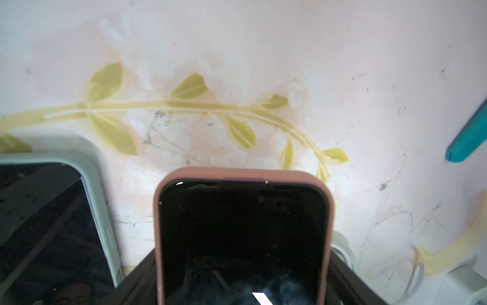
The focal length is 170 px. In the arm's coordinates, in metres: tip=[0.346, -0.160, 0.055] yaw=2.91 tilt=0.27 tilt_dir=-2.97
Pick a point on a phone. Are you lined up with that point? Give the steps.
Phone: pixel (59, 257)
Spot straight below the gripper: (226, 195)
Error right in the picture ≈ -0.111 m
Error up in the picture ≈ -0.020 m
Picture right, in the arm's axes = (cos(yaw), sin(yaw)) = (cos(2.91), sin(2.91)) = (-0.973, 0.230)
Picture up, in the arm's axes = (-sin(yaw), cos(yaw)) = (-0.230, -0.973)
Move = error right · picture right + error up · picture up = -0.111 · (-0.973, 0.230) + (-0.020) · (-0.230, -0.973) = (0.113, -0.006) m
Target = tip + move = (0.346, -0.160) + (0.113, -0.006) = (0.459, -0.166) m
Distance to move = √(0.113² + (-0.006)²) = 0.113 m
Lined up (within 0.02 m)? 0.113 ≥ 0.02, so no
